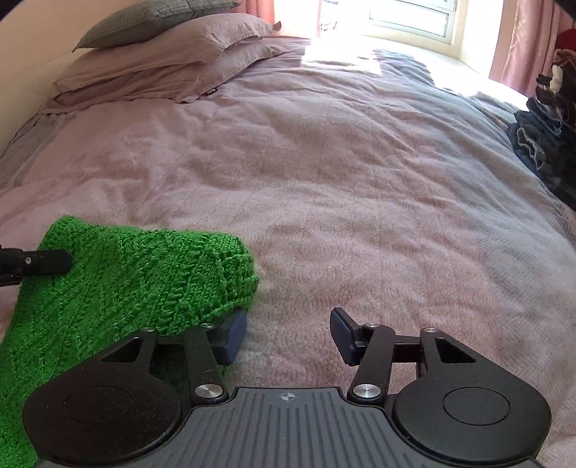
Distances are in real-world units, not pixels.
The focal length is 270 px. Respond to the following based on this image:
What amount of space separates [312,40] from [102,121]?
34.18 inches

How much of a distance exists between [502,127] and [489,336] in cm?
60.3

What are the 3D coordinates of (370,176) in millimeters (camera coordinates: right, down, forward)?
(100, -89, 312)

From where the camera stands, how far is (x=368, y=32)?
5.403 feet

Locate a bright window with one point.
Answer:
(406,18)

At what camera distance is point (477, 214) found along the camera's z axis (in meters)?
0.256

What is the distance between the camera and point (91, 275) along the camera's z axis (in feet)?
0.484

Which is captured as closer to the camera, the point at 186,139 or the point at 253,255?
the point at 253,255

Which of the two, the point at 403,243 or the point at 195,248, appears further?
the point at 403,243

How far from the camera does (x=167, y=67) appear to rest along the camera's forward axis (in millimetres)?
480

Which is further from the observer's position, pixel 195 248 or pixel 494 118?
pixel 494 118

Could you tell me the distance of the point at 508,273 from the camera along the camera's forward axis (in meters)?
0.190

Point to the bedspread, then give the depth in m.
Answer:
[342,179], 0.311 m

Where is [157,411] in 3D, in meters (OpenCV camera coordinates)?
(-0.029, 0.035, 0.047)

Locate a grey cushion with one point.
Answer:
[151, 14]

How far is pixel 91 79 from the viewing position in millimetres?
517

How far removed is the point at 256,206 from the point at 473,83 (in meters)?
0.965

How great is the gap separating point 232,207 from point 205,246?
0.135 metres

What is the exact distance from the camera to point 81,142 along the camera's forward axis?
0.415 meters

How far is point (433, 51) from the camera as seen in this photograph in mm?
1561
